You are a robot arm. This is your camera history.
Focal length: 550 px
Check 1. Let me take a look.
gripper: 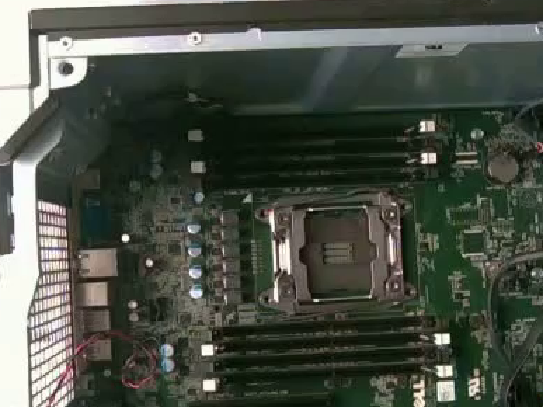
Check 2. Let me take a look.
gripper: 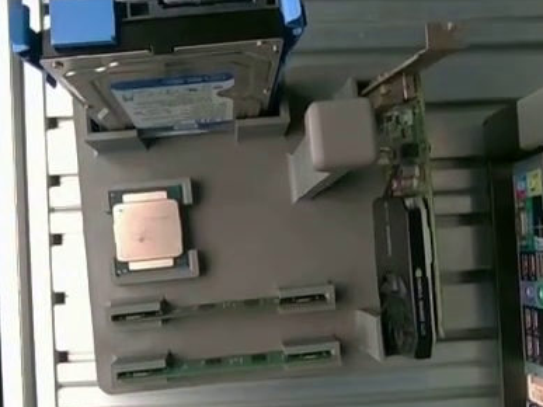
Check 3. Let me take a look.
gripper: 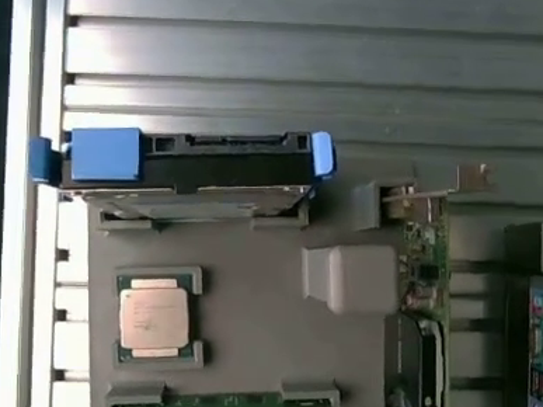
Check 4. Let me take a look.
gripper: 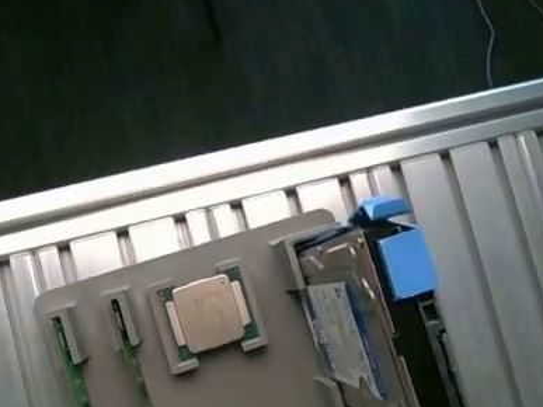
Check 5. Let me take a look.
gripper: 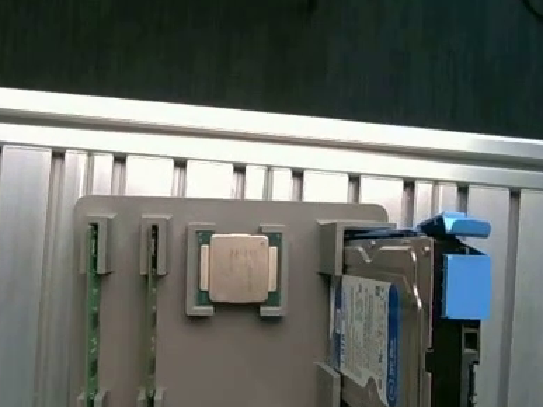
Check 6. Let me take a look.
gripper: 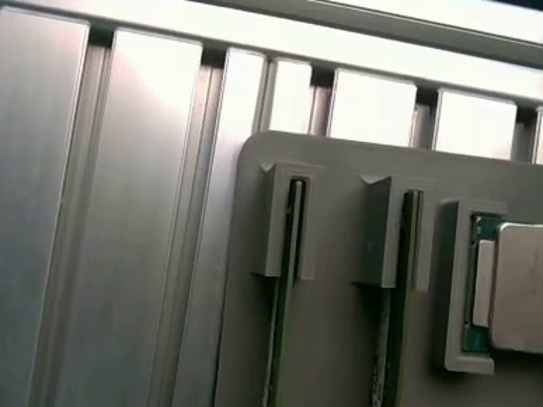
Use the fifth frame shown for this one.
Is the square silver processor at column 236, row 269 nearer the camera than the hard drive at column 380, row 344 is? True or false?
false
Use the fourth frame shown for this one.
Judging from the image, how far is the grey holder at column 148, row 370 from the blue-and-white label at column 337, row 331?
12.9 cm
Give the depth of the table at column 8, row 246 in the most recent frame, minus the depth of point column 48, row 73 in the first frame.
-3.1 cm
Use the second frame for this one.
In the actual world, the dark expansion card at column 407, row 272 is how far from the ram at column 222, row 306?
12.1 cm
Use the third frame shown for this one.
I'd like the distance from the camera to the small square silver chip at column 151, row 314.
34.0 cm
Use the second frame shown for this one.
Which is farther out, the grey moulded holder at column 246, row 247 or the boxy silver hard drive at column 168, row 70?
the grey moulded holder
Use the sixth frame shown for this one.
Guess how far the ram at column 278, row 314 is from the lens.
17.6 cm
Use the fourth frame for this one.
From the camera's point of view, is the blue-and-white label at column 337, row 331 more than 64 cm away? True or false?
false
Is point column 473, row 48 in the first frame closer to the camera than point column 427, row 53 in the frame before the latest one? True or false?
true
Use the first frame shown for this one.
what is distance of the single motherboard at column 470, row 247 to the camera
37.2 cm
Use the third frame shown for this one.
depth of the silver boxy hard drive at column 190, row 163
21.7 cm
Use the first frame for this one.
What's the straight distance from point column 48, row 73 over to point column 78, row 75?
1.1 cm
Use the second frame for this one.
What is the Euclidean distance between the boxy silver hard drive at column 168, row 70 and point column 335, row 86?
16.6 cm
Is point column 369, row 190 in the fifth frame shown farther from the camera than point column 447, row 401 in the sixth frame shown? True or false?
true
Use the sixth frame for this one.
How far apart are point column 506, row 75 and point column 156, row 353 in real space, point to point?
16.5 cm
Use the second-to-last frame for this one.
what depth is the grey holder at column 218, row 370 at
35.2 cm
